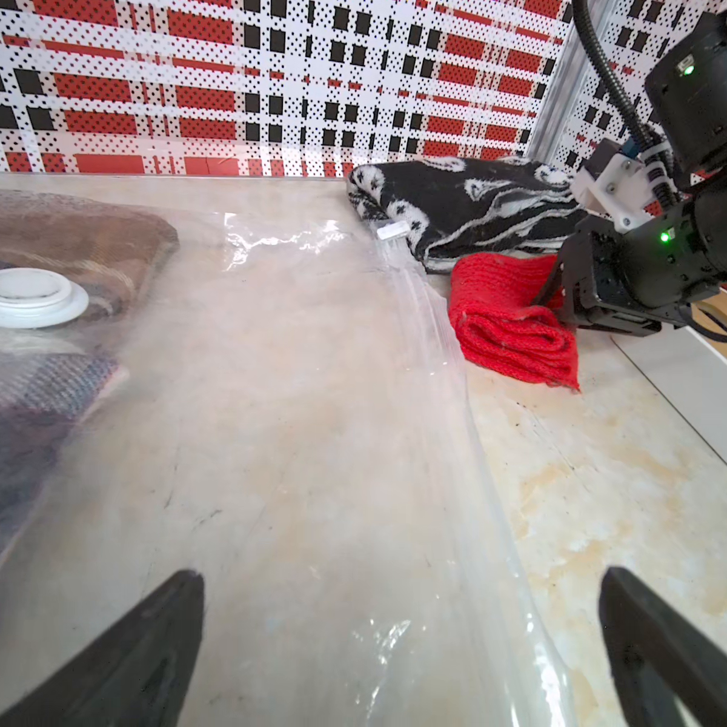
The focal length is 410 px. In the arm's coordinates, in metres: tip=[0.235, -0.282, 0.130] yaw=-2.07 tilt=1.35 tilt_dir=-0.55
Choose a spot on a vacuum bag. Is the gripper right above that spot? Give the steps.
Vacuum bag: at (313, 440)
Going straight down, the gripper lands at: (335, 720)
Offset right in the picture: about -0.029 m
Offset up in the picture: about 0.132 m
Picture right, in the arm's axes = (cos(yaw), sin(yaw)) = (cos(-2.07), sin(-2.07)) = (-0.479, -0.878)
Picture up, in the arm's axes = (-sin(yaw), cos(yaw)) = (0.878, -0.479)
Move = offset right * picture right + offset up * picture up = -0.029 * (-0.479, -0.878) + 0.132 * (0.878, -0.479) = (0.130, -0.038) m
Target = tip + move = (0.235, -0.282) + (0.130, -0.038) = (0.365, -0.320) m
Distance to move = sqrt(0.130^2 + (-0.038)^2) = 0.135 m
Lined up (within 0.02 m)? 0.135 >= 0.02, so no
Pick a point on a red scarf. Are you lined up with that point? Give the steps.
Red scarf: at (508, 328)
Going straight down, the gripper lands at: (335, 720)
Offset right in the picture: about 0.113 m
Offset up in the picture: about 0.235 m
Picture right, in the arm's axes = (cos(yaw), sin(yaw)) = (cos(-2.07), sin(-2.07)) = (-0.479, -0.878)
Picture up, in the arm's axes = (-sin(yaw), cos(yaw)) = (0.878, -0.479)
Move = offset right * picture right + offset up * picture up = 0.113 * (-0.479, -0.878) + 0.235 * (0.878, -0.479) = (0.152, -0.212) m
Target = tip + move = (0.235, -0.282) + (0.152, -0.212) = (0.387, -0.494) m
Distance to move = sqrt(0.152^2 + (-0.212)^2) = 0.261 m
Lined up (within 0.02 m)? 0.261 >= 0.02, so no
